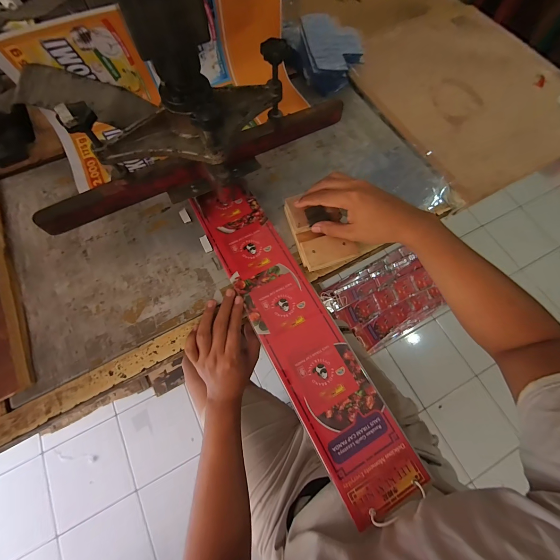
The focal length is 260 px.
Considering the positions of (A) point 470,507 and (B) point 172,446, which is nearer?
(A) point 470,507

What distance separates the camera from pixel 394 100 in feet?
1.83

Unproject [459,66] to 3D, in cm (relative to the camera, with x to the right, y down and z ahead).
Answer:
(40.2, -47.7, 58.9)

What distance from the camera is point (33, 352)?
365mm

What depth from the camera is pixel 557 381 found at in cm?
28.5

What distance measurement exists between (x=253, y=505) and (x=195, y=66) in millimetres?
678

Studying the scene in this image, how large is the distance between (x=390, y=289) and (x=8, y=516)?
2020 mm

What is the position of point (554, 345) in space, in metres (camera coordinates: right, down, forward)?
(0.359, 0.086, 0.345)

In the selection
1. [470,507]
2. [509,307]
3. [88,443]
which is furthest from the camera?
[88,443]

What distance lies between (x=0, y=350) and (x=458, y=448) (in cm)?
151.4

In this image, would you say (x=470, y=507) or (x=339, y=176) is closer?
(x=470, y=507)

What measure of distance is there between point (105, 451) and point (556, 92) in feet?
6.05

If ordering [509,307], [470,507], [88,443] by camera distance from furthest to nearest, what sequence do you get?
[88,443]
[509,307]
[470,507]

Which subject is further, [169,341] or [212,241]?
[212,241]

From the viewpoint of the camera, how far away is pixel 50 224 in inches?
14.33

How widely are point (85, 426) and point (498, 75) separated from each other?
1785mm

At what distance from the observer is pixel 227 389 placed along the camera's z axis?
39.5cm

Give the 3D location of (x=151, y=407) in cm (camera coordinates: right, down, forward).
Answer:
(-56.0, 55.4, 114.5)

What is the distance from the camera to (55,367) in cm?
36.1

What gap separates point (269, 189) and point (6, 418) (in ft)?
1.64

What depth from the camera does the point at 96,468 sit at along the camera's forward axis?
43.08 inches

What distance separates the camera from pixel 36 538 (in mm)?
1228

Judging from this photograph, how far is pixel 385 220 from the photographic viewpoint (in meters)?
0.34
